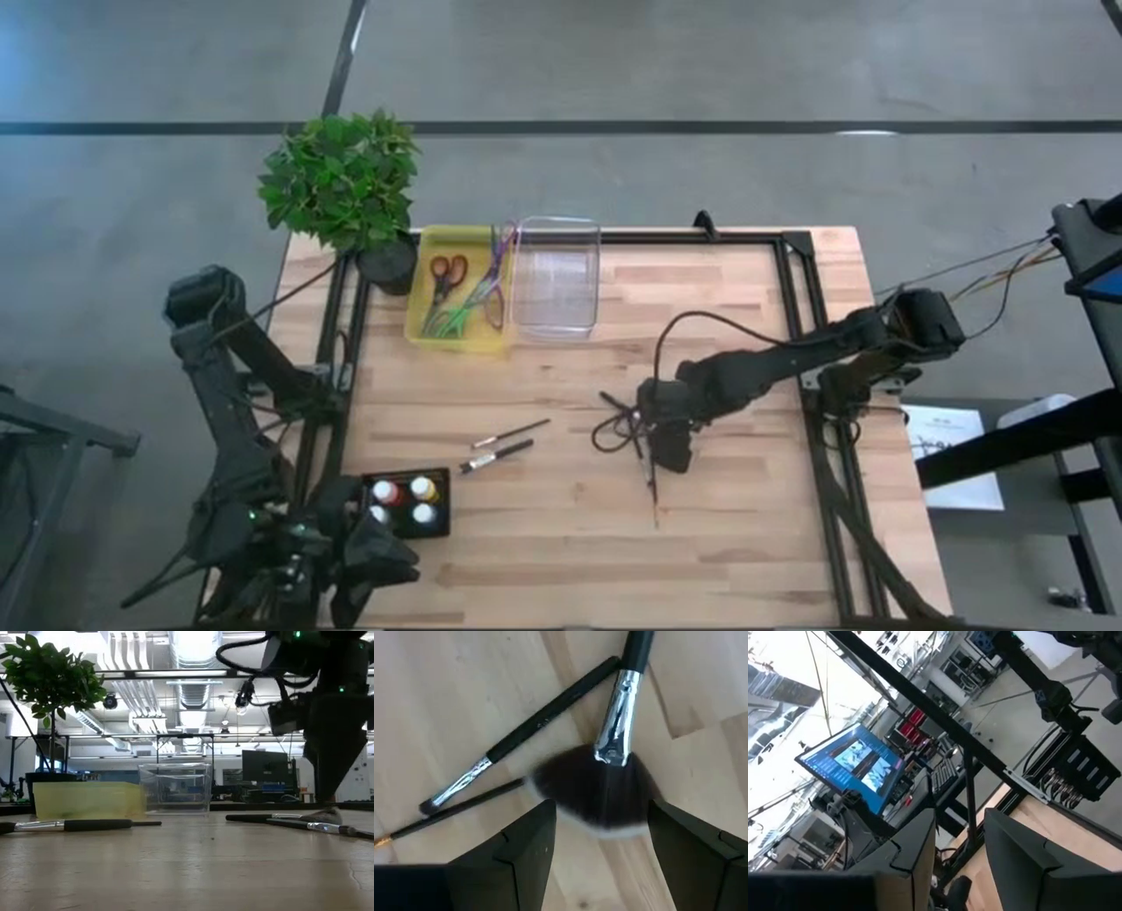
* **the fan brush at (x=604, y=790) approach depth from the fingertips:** 0.025 meters.
